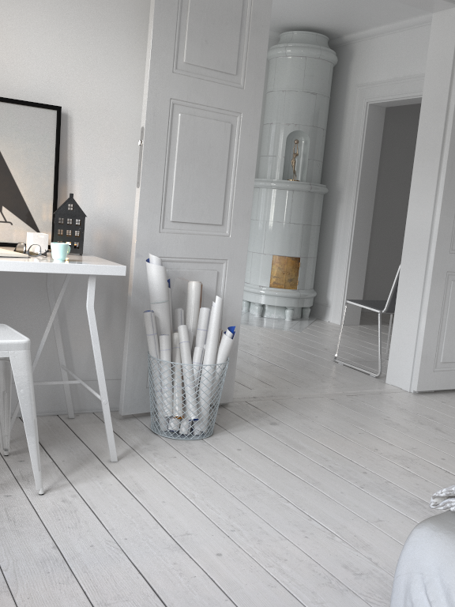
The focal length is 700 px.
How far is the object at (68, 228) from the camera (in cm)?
289.8
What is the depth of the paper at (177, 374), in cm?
316.5
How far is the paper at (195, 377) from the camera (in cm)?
319.6
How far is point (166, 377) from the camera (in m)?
3.098
